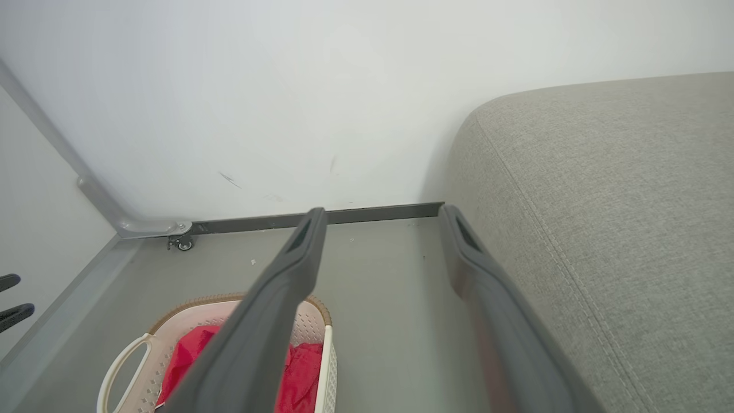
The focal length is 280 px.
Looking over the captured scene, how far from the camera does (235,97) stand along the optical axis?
21.46 inches

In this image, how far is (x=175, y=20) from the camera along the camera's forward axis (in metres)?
0.46

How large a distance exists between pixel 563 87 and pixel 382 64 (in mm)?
293

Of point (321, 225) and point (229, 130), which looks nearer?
point (321, 225)

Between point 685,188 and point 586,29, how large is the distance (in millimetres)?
353

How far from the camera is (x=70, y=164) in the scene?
63.1 cm

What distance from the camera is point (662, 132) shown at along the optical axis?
10.91 inches

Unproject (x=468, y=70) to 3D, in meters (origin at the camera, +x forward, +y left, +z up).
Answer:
(0.494, -0.175, 0.237)

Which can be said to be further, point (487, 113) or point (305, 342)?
point (305, 342)

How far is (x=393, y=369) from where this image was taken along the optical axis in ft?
1.62

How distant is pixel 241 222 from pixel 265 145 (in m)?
0.27

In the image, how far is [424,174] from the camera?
658 mm

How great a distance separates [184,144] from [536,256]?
69.5 centimetres

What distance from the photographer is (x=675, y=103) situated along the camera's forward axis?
0.31m

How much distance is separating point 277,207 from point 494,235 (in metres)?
0.57

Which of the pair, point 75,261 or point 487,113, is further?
point 75,261

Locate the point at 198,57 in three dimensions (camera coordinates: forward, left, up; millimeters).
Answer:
(496, 306, 266)

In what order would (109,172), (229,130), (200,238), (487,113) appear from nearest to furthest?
1. (487,113)
2. (229,130)
3. (109,172)
4. (200,238)

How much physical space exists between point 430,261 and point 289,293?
0.61 m

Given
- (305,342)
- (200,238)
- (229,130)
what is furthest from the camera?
(200,238)

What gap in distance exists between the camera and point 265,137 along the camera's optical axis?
0.60m

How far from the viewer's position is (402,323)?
21.78 inches

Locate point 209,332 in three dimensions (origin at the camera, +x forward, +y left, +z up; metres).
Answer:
(0.447, 0.256, -0.205)
